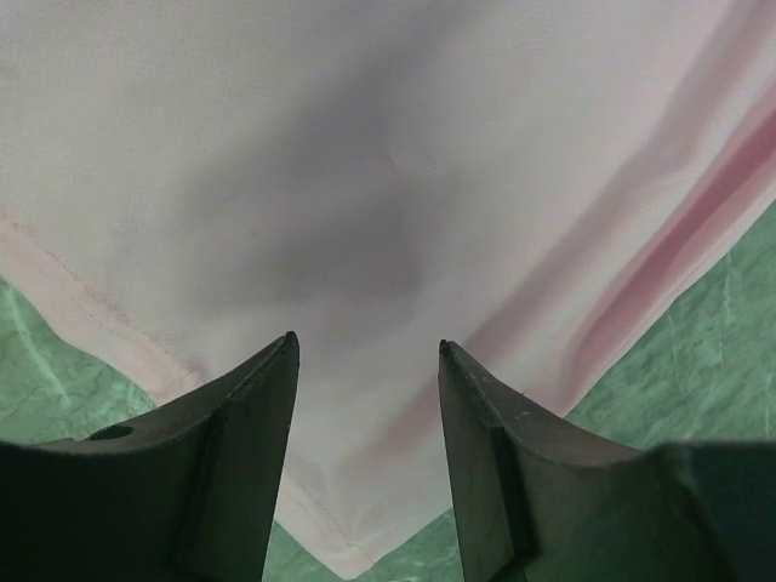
**Is the gripper going to be short of the cloth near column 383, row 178 even after moving 8 centimetres in the direction it points?
[1] Yes
[2] No**
2

**Is the cloth on the gripper's line, within 1 centimetre?
[1] No
[2] Yes**
1

